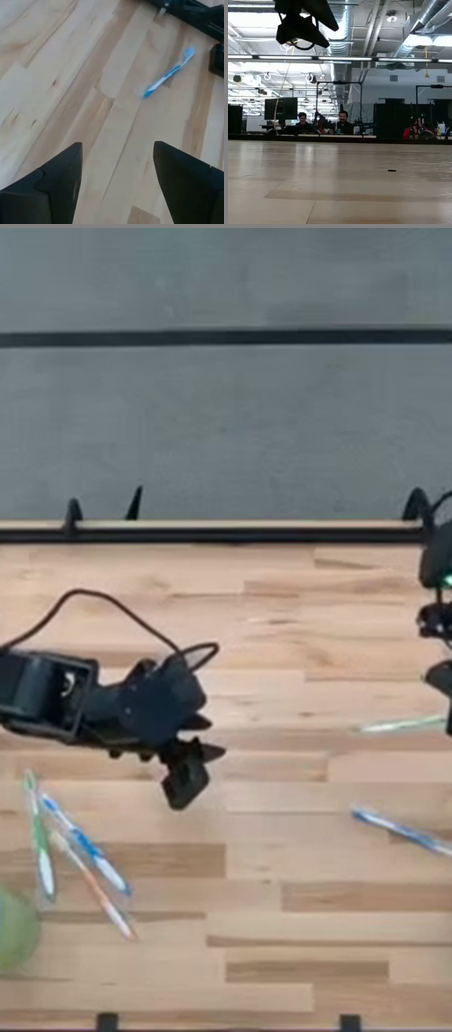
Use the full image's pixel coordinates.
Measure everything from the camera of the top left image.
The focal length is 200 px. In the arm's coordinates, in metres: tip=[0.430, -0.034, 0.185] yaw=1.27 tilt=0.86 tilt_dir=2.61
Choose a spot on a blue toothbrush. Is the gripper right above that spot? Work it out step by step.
Blue toothbrush: at (169, 73)
Where the gripper would land: (74, 191)
Gap right in the image ≈ 0.172 m
Gap up in the image ≈ 0.224 m
Image right, in the arm's axes = (cos(yaw), sin(yaw)) = (cos(1.27), sin(1.27)) = (0.296, 0.955)
Image up, in the arm's axes = (-sin(yaw), cos(yaw)) = (-0.955, 0.296)
Move = gap right × image right + gap up × image up = 0.172 × (0.296, 0.955) + 0.224 × (-0.955, 0.296) = (-0.163, 0.231) m
Goal = tip + move = (0.430, -0.034) + (-0.163, 0.231) = (0.267, 0.197) m
Length of the move = √((-0.163)² + 0.231²) = 0.283 m
Lined up (within 0.02 m)? 0.283 ≥ 0.02, so no
